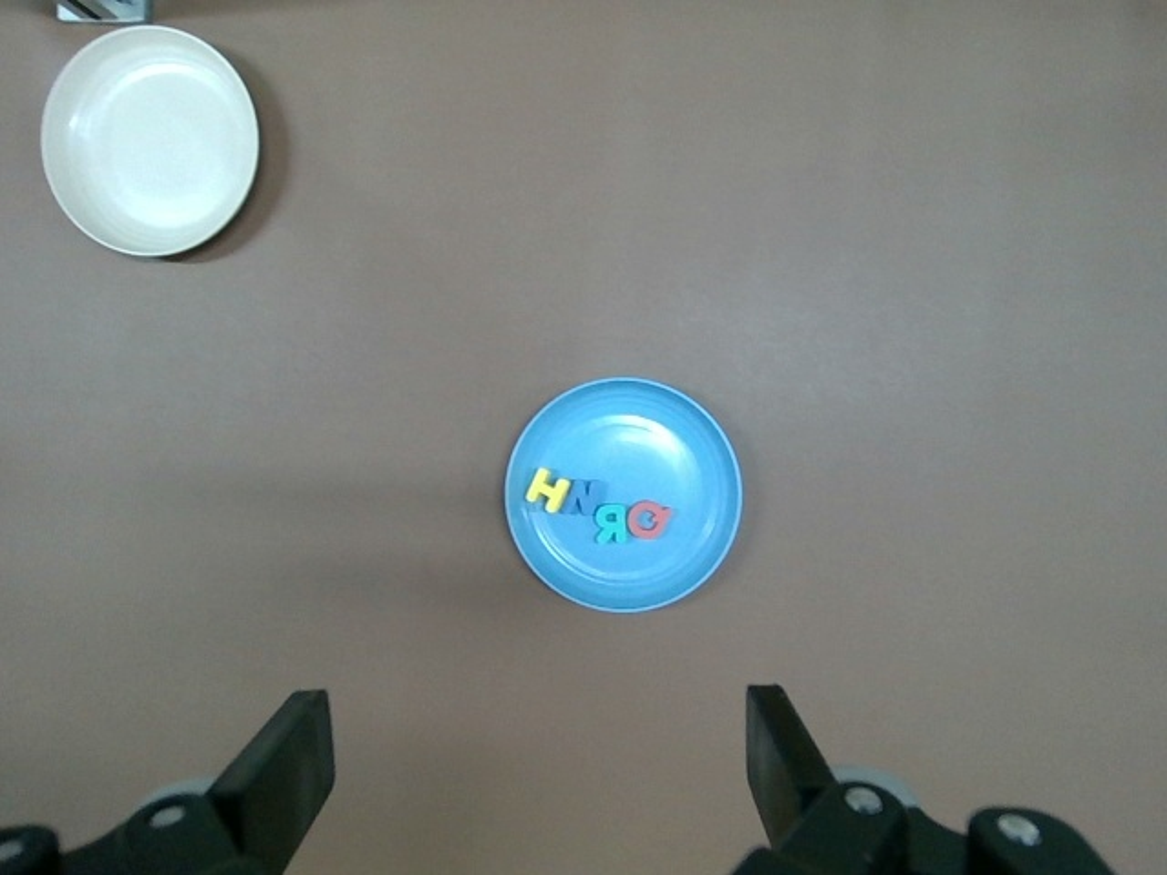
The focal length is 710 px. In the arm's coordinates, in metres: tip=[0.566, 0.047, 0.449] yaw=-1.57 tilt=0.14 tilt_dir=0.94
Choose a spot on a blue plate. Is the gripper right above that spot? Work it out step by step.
Blue plate: pixel (622, 473)
Spot straight below the gripper: (627, 490)
Offset right in the image: about -0.004 m
Offset up in the image: about 0.015 m
Image right, in the arm's axes = (cos(yaw), sin(yaw)) = (cos(-1.57), sin(-1.57)) = (0.001, -1.000)
Image up, in the arm's axes = (-sin(yaw), cos(yaw)) = (1.000, 0.001)
Move = offset right * image right + offset up * image up = -0.004 * (0.001, -1.000) + 0.015 * (1.000, 0.001) = (0.015, 0.004) m
Target = tip + move = (0.566, 0.047) + (0.015, 0.004) = (0.581, 0.051) m
Length of the move = sqrt(0.015^2 + 0.004^2) = 0.016 m
Lined up (within 0.02 m)? 0.016 < 0.02, so yes
